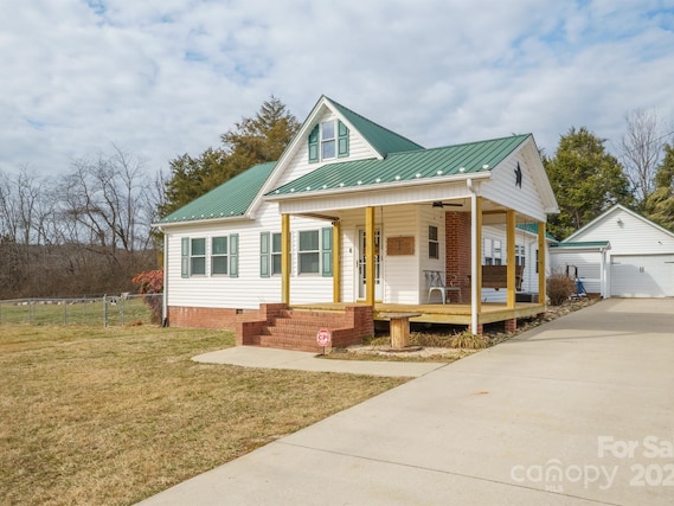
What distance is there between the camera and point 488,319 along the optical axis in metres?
10.6

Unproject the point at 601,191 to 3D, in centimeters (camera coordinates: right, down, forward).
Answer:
(2059, -481, 3933)

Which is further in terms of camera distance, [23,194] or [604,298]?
[23,194]

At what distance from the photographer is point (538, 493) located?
3.51m

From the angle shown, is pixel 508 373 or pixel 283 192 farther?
pixel 283 192

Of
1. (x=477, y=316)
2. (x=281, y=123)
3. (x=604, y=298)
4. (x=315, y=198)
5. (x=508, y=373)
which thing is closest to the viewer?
(x=508, y=373)

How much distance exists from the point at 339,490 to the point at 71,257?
43.9 metres

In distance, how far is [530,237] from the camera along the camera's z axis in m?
25.0

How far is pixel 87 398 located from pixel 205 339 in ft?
21.6

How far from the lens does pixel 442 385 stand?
22.1ft

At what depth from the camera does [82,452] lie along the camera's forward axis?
480cm

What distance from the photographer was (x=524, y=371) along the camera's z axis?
24.5ft

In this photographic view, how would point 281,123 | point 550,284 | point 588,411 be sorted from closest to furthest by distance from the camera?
point 588,411 < point 550,284 < point 281,123

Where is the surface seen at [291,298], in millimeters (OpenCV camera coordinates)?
(-1341, 1340, 15121)

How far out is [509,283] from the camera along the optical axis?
11.7 metres

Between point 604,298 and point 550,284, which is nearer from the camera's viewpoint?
point 550,284

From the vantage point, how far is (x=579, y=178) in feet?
131

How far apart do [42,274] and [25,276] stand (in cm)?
198

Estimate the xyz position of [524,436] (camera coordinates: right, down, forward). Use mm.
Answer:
(1728, 1695, 4666)

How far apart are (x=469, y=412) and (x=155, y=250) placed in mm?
38869

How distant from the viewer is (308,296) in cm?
1491

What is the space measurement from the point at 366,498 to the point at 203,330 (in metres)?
13.8

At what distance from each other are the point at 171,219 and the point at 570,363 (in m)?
13.8
